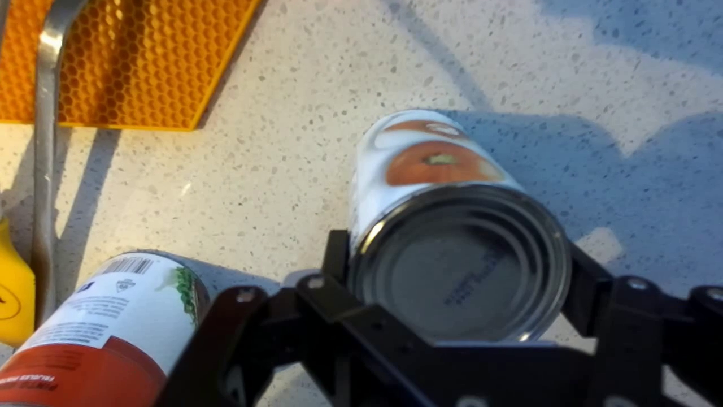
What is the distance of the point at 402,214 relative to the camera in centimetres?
12.6

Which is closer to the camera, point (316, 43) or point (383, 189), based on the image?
point (383, 189)

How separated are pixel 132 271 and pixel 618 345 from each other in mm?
231

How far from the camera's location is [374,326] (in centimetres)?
9.3

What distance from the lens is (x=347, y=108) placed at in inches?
8.78

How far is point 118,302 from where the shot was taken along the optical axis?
8.15 inches

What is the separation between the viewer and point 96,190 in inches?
9.24

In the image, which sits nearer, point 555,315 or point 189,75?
point 555,315

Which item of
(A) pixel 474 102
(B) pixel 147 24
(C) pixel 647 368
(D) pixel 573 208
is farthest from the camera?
(D) pixel 573 208

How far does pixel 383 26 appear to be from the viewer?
0.207 m

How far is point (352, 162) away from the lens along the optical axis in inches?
9.32

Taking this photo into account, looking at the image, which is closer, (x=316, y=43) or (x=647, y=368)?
(x=647, y=368)

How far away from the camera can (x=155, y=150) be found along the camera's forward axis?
0.227 metres

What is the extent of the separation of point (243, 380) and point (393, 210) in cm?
6.1

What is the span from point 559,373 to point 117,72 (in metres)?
0.225

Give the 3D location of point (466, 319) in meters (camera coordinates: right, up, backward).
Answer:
(0.036, -0.040, -0.144)

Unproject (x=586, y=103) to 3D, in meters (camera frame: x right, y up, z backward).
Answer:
(0.122, 0.056, -0.228)

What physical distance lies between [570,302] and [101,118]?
230mm

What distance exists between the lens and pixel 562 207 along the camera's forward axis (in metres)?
0.254

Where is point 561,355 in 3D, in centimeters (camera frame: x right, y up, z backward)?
(4.4, -3.4, -9.3)

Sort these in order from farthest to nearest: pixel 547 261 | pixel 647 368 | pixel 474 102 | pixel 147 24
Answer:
pixel 474 102 → pixel 147 24 → pixel 547 261 → pixel 647 368

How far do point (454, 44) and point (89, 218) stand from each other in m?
0.227

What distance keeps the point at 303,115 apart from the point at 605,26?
0.162m
